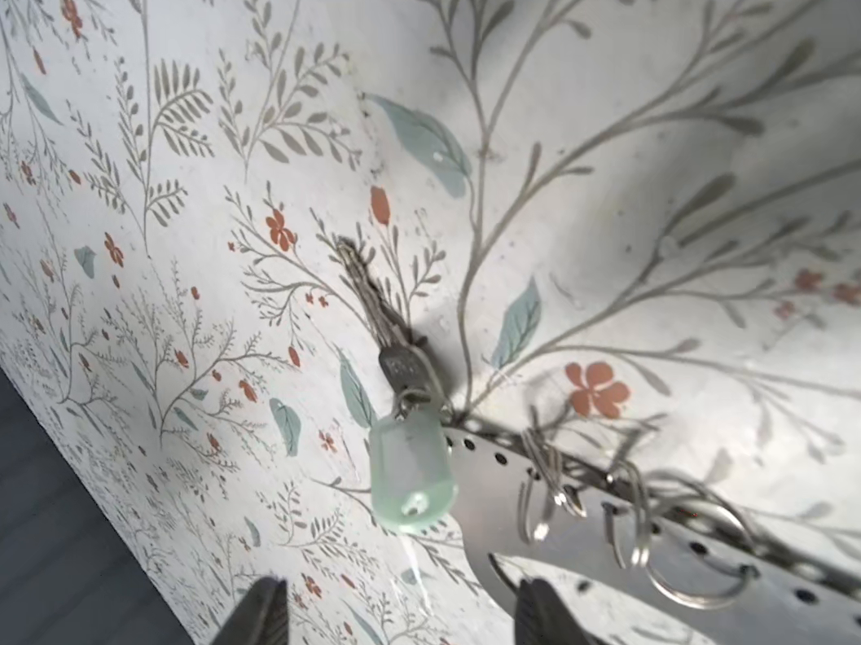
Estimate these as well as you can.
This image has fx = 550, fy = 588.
### In the left-right direction, how far is the key at (382, 318) from the fingers?
0.4 centimetres left

### What up/down adjustment of the end effector, in its own frame, centers it on the key at (382, 318)?
0.7 centimetres up

